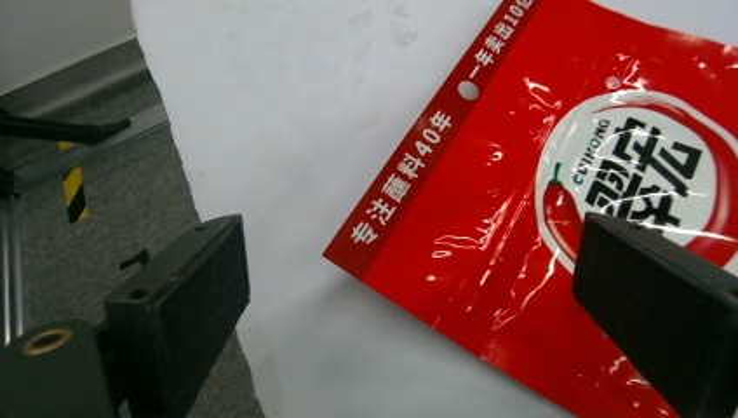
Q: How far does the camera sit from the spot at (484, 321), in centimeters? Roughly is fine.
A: Roughly 11 centimeters.
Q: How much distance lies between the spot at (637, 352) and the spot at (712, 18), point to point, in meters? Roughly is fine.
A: Best guess: 0.17 meters.
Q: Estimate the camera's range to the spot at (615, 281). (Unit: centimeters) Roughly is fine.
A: The spot at (615, 281) sits about 8 centimeters away.
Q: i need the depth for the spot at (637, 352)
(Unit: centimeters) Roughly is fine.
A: About 8 centimeters from the camera.
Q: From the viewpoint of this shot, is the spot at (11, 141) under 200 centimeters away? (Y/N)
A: Y
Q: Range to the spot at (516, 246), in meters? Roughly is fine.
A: The depth is 0.12 meters.
